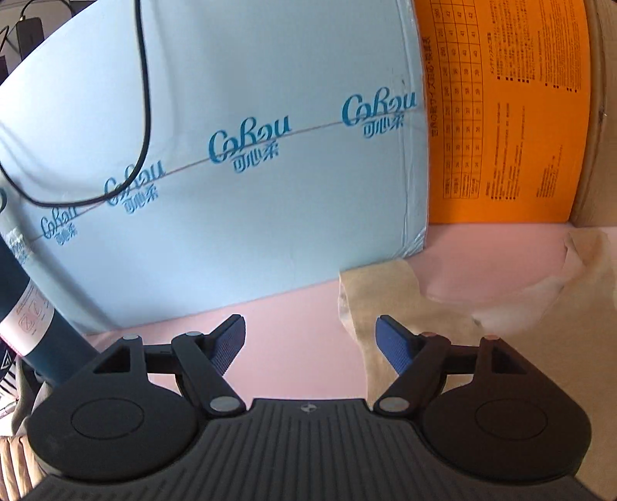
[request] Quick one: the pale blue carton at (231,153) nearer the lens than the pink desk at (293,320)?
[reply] Yes.
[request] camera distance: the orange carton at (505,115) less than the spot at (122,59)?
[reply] No.
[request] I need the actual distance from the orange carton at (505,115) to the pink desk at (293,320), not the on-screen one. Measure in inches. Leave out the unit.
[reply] 10.4
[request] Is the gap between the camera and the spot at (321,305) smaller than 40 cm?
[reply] Yes.
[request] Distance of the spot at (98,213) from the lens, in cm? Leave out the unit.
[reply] 17.1
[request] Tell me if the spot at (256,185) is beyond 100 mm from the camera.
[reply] Yes.
